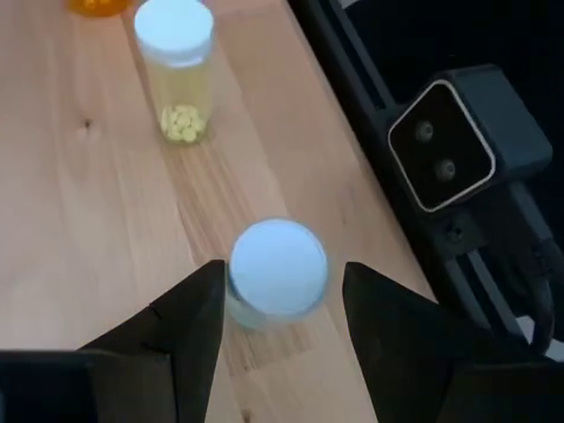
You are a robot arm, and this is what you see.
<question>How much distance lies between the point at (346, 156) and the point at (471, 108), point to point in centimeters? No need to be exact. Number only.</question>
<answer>6</answer>
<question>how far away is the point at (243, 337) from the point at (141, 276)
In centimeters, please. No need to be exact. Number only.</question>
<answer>5</answer>
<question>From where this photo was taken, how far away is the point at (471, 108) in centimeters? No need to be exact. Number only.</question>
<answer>14</answer>
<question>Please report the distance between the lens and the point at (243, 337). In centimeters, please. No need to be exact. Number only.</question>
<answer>15</answer>
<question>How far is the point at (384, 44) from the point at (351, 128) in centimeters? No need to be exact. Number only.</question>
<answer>6</answer>
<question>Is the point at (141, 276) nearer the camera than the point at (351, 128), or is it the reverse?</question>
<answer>point at (141, 276)</answer>
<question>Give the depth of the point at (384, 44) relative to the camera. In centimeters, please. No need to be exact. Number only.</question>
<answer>22</answer>
